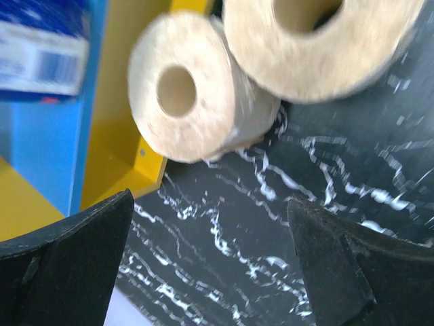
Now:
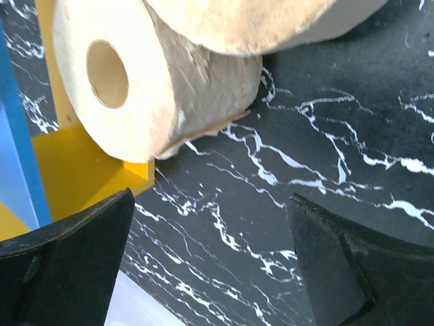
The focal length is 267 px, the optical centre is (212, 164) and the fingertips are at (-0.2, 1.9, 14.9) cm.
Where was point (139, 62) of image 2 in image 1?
[210, 88]
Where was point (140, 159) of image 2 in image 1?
[187, 160]
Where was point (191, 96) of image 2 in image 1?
[241, 119]
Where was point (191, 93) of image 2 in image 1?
[242, 117]
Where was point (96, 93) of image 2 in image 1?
[160, 102]
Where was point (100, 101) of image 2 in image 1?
[162, 109]
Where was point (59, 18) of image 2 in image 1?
[145, 42]
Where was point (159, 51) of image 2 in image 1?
[230, 84]
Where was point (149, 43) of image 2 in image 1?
[223, 77]
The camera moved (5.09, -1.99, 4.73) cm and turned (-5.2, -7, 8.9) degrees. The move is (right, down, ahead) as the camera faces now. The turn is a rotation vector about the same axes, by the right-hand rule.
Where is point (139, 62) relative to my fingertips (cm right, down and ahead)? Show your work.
Same point in image 1: (210, 88)
Lens distortion: small
Without the rotation = (210, 88) rotated by (5.2, 7, -8.9) degrees = (229, 59)
Shift in x = 229 - 139 = 90 px
Pixels from centre = 229 - 212 = 17 px
Depth = (focal length * move right - pixels from centre * move ahead) / shift = (267 * 5.09 - 17 * 4.73) / 90 = (1359.03 - 80.41) / 90 = 1278.62 / 90 = 14.2 cm
Right of the camera = (x - centre x) * depth / focal length = (139 - 212) * 14.2 / 267 = -3.9 cm
Down from the camera = (y - centre y) * depth / focal length = (62 - 164) * 14.2 / 267 = -5.4 cm
From the fingertips = (right, down, depth) - fingertips = (-3.9, -5.4, 14.2) - (-0.2, 1.9, 14.9) = (-3.7, -7.3, -0.7) cm
Is that point where the fingertips would close? no
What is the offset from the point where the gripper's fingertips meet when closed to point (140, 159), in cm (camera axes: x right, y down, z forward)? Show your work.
Same point in image 1: (187, 160)
Lens distortion: small
Without the rotation = (187, 160) rotated by (5.2, 7, -8.9) degrees = (217, 137)
Shift in x = 217 - 140 = 77 px
Pixels from centre = 217 - 212 = 5 px
Depth = (focal length * move right - pixels from centre * move ahead) / shift = (267 * 5.09 - 5 * 4.73) / 77 = (1359.03 - 23.65) / 77 = 1335.38 / 77 = 17.3 cm
Right of the camera = (x - centre x) * depth / focal length = (140 - 212) * 17.3 / 267 = -4.7 cm
Down from the camera = (y - centre y) * depth / focal length = (159 - 164) * 17.3 / 267 = -0.3 cm
From the fingertips = (right, down, depth) - fingertips = (-4.7, -0.3, 17.3) - (-0.2, 1.9, 14.9) = (-4.5, -2.2, 2.4) cm
Is that point where the fingertips would close? no
